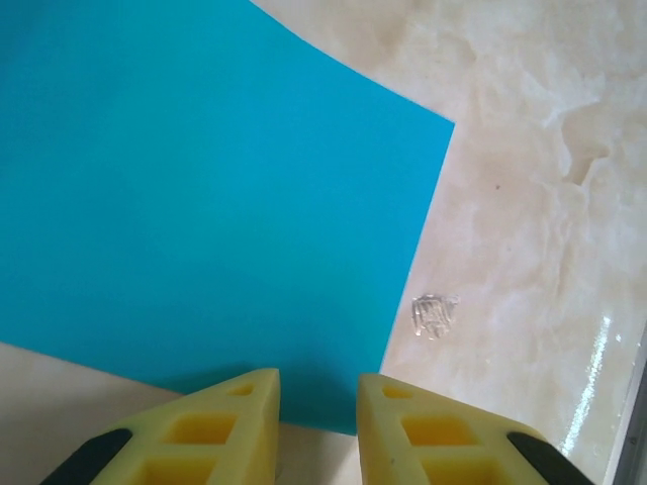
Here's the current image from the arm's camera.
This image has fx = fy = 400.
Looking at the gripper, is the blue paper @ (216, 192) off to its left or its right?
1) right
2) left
2
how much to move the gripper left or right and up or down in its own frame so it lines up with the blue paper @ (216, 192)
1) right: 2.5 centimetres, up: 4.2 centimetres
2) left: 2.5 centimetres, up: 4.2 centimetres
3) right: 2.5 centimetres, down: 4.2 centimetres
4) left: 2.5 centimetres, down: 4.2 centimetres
2
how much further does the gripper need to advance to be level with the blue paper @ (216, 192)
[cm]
2.2 centimetres
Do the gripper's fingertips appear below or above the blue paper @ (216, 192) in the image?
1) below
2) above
1
